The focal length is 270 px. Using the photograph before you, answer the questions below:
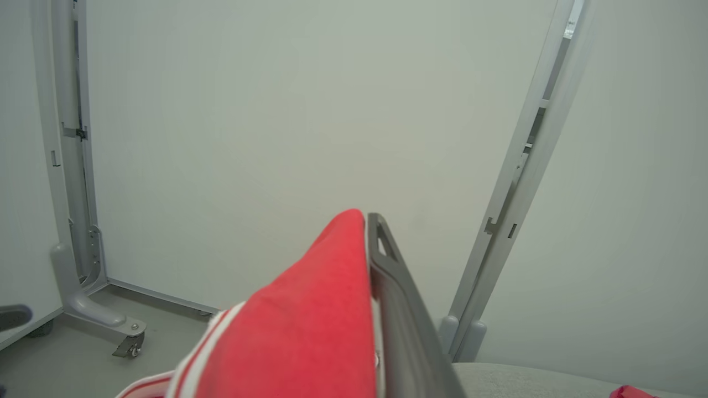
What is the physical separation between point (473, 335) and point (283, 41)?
2.529 feet

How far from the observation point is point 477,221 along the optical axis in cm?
61.3

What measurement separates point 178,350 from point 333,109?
0.717 meters

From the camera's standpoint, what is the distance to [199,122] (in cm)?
61.6

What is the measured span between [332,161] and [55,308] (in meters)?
0.753

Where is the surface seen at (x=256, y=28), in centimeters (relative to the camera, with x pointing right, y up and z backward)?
(-19.6, 38.8, -54.2)

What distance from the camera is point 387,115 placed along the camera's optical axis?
1.877 feet

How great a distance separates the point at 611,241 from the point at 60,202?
4.048 ft

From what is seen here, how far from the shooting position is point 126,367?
2.051 ft

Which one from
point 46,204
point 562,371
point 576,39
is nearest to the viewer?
point 576,39

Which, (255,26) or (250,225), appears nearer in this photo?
(255,26)

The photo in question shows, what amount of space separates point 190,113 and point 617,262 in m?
1.008

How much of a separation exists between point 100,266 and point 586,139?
4.103 ft

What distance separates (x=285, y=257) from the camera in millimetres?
693

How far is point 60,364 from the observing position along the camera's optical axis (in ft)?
1.944

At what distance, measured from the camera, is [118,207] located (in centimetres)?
70.9

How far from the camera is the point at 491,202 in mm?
601

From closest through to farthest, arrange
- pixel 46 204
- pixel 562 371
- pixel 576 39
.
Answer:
pixel 576 39, pixel 46 204, pixel 562 371

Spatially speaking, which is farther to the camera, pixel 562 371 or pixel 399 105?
pixel 562 371

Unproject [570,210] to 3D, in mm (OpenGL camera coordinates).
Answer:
(462, 22, -575)

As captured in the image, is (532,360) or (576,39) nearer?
(576,39)

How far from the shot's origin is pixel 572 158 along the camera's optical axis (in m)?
0.550

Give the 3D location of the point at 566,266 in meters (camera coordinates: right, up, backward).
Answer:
(0.475, -0.102, -0.602)
